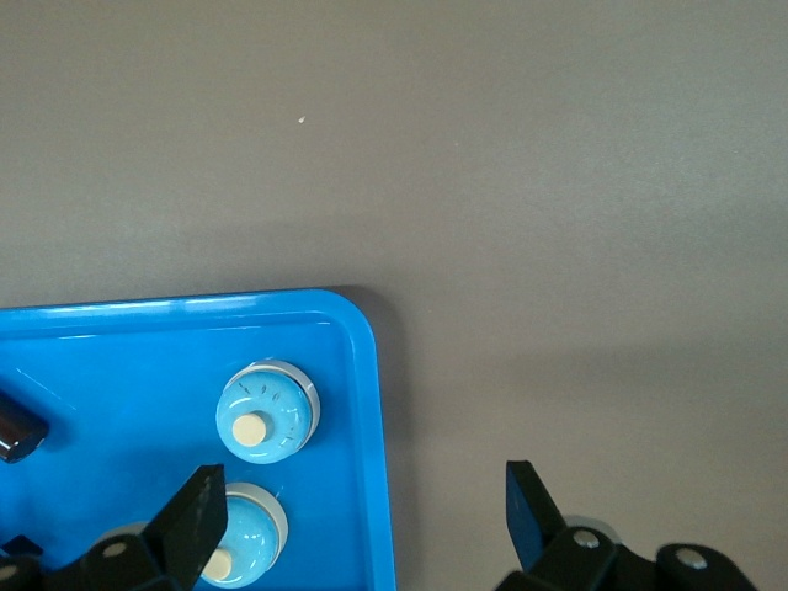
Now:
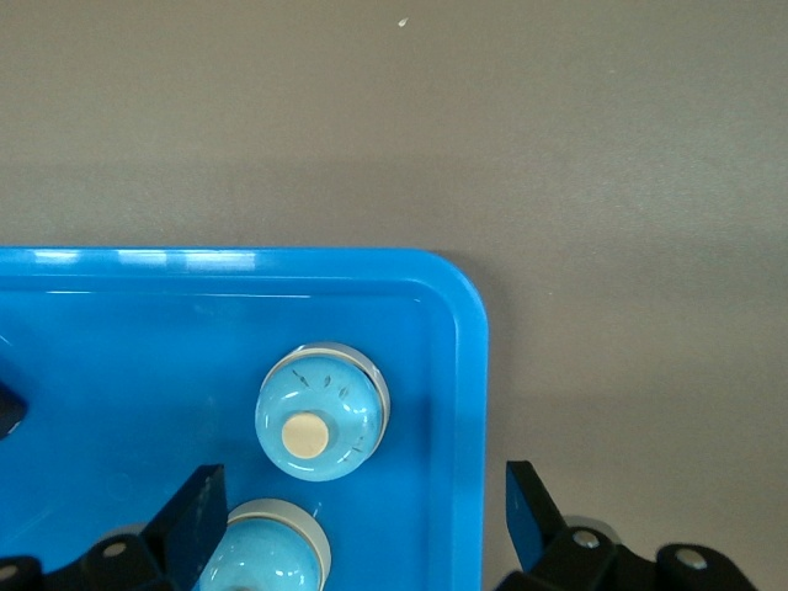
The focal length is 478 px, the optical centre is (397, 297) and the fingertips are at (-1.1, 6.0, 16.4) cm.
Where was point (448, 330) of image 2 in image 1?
[349, 344]
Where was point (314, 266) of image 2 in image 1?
[248, 306]
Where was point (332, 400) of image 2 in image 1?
[267, 403]
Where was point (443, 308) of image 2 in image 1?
[343, 329]
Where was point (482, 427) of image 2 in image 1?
[378, 413]
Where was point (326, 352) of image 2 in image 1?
[265, 368]
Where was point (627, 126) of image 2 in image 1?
[472, 183]
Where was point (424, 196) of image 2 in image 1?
[330, 245]
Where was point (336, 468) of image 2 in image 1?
[278, 452]
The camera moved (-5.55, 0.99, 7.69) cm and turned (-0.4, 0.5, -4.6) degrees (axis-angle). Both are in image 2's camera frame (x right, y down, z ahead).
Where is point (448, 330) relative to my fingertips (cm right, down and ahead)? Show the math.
Same point in image 1: (349, 344)
Lens distortion: small
Corrected for the turn = (349, 344) rotated by (0.4, -0.5, 4.6) degrees = (341, 337)
Shift in x = 341 - 448 = -107 px
Pixels from centre = 341 - 397 = -56 px
Depth = (focal length × move right - pixels from centre × move ahead) / shift = (478 × (-5.55) - (-56) × 7.69) / (-107) = (-2652.9 - (-430.64)) / (-107) = -2222.26 / (-107) = 20.8 cm
Right of the camera = (x - centre x) × depth / focal length = (448 - 397) × 20.8 / 478 = 2.2 cm
Down from the camera = (y - centre y) × depth / focal length = (330 - 297) × 20.8 / 478 = 1.4 cm
Offset = (right, down, depth) - fingertips = (2.2, 1.4, 20.8) - (-1.1, 6.0, 16.4) = (3.3, -4.6, 4.4) cm
Between the fingers? no
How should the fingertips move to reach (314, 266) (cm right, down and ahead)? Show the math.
Same point in image 1: (248, 306)
Lens distortion: small
Corrected for the turn = (248, 306) rotated by (0.4, -0.5, 4.6) degrees = (243, 291)
Shift in x = 243 - 314 = -71 px
Pixels from centre = 243 - 397 = -154 px
Depth = (focal length × move right - pixels from centre × move ahead) / shift = (478 × (-5.55) - (-154) × 7.69) / (-71) = (-2652.9 - (-1184.26)) / (-71) = -1468.64 / (-71) = 20.7 cm
Right of the camera = (x - centre x) × depth / focal length = (314 - 397) × 20.7 / 478 = -3.6 cm
Down from the camera = (y - centre y) × depth / focal length = (266 - 297) × 20.7 / 478 = -1.3 cm
Offset = (right, down, depth) - fingertips = (-3.6, -1.3, 20.7) - (-1.1, 6.0, 16.4) = (-2.5, -7.3, 4.3) cm
Between the fingers? no
